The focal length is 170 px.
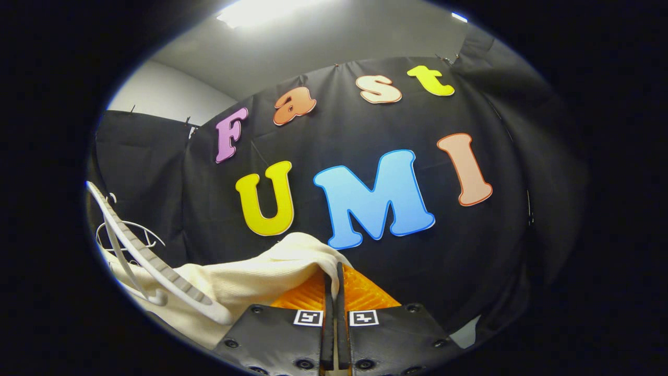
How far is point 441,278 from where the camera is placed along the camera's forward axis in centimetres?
43.3

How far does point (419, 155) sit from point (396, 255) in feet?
1.250

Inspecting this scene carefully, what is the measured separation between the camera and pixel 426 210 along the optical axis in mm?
472

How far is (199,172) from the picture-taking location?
0.712 metres

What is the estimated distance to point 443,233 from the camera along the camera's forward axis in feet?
1.481

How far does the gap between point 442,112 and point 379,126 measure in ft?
0.974

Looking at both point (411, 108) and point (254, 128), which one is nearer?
point (411, 108)

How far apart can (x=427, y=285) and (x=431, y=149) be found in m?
0.551

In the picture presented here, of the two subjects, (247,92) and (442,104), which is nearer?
(442,104)

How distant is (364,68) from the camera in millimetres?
615

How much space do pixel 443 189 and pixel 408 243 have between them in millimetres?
233

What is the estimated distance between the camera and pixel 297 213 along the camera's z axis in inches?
22.79

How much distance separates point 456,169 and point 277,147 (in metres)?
0.700

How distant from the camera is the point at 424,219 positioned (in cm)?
46.9

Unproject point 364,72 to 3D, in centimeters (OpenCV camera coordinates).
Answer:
(14.3, -66.4, 61.0)

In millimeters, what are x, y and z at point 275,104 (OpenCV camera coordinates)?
(-299, -500, 691)

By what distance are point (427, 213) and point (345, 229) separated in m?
0.269

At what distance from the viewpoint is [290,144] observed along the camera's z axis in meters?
0.630

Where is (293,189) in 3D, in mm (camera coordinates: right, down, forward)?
(-153, -10, 596)

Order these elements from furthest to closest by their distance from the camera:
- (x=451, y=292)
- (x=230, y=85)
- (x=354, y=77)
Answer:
(x=230, y=85)
(x=354, y=77)
(x=451, y=292)

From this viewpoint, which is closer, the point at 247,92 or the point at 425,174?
the point at 425,174

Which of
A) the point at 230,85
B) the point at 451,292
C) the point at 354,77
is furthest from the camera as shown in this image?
the point at 230,85

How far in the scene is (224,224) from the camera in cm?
64.2
